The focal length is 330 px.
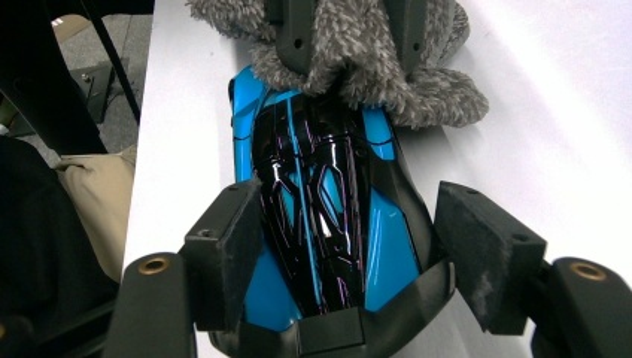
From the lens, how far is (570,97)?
17.2 centimetres

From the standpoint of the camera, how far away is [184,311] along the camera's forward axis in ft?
0.161

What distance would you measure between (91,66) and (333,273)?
1.557m

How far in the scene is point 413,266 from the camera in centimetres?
8.1

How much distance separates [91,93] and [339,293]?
1.404m

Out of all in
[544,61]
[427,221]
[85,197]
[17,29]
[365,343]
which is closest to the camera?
[365,343]

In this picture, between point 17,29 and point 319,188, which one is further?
point 17,29

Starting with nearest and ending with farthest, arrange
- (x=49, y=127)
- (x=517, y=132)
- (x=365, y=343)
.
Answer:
(x=365, y=343) → (x=517, y=132) → (x=49, y=127)

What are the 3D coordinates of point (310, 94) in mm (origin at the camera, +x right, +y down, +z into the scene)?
(-2, -27, 106)

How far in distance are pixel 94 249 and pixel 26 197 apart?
57 millimetres

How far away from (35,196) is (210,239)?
0.795ft

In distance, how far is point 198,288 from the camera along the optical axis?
0.206 feet

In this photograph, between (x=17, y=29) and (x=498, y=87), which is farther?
(x=17, y=29)

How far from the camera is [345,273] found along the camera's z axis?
80 mm

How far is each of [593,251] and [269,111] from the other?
13.8 centimetres

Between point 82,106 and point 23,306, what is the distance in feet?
0.923

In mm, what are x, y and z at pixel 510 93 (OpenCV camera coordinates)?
(106, -47, 176)

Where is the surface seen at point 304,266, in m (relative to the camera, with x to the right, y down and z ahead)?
(-0.003, 0.022, 0.083)

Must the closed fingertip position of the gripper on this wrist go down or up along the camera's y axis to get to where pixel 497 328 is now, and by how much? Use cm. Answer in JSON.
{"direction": "down", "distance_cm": 2.5}

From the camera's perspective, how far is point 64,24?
1.398 m

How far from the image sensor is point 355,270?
0.263 feet

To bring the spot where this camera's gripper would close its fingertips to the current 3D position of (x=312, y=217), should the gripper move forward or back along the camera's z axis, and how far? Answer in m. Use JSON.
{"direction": "back", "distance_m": 0.024}

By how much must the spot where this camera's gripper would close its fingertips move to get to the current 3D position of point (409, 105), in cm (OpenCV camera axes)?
(2.7, -3.5, 1.1)

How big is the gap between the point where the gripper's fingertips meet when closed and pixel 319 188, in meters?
0.023

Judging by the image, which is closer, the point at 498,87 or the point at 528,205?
the point at 528,205

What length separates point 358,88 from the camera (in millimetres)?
114

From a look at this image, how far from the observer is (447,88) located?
0.449 feet
